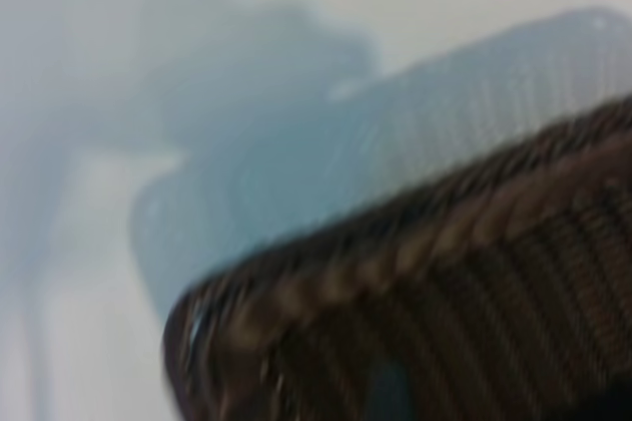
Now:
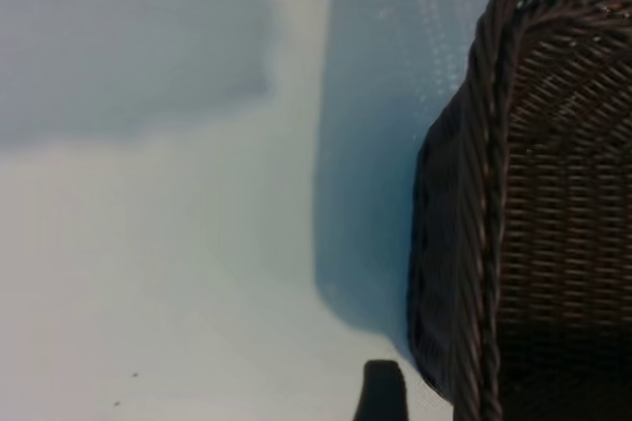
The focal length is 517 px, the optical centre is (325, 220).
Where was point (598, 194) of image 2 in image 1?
out of view
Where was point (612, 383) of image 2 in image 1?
out of view
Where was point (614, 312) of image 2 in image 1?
out of view
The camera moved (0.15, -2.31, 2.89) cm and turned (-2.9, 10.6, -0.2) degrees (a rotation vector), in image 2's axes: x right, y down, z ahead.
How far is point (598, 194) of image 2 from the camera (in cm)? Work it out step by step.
Match in image 1: out of view, so can't triangulate
Estimated depth ≈ 31.9 cm
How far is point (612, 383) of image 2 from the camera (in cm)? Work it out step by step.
Match in image 1: out of view, so can't triangulate
Estimated depth ≈ 30.3 cm
